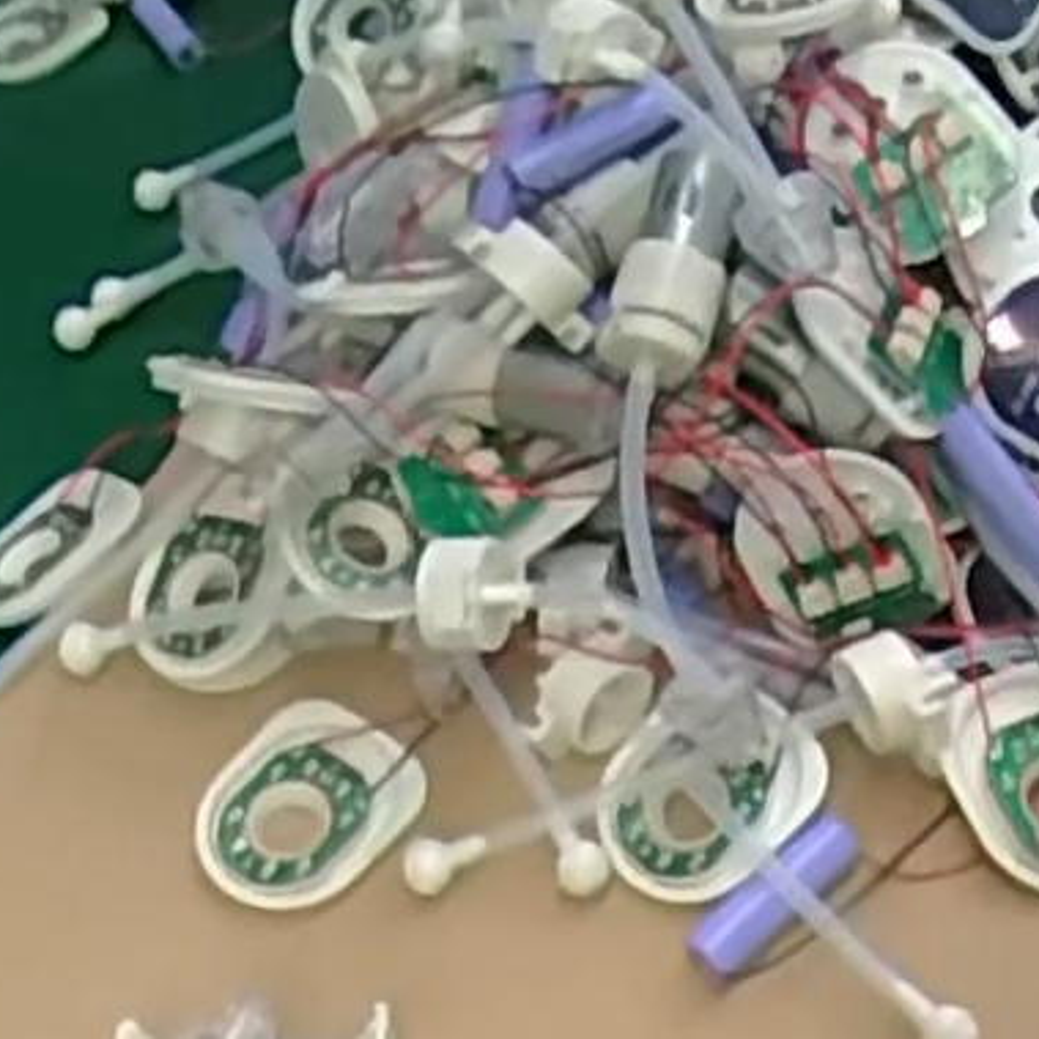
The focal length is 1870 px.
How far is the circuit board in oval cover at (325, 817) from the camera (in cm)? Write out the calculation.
Endpoints: (222, 893), (385, 730)
Actual span: about 6.0 cm
Span in pixels = sqrt((385 - 222)^2 + (893 - 730)^2) = 231 px
Distance = focal length * actual span / span in pixels = 1870 * 6.0 / 231 = 48.6 cm
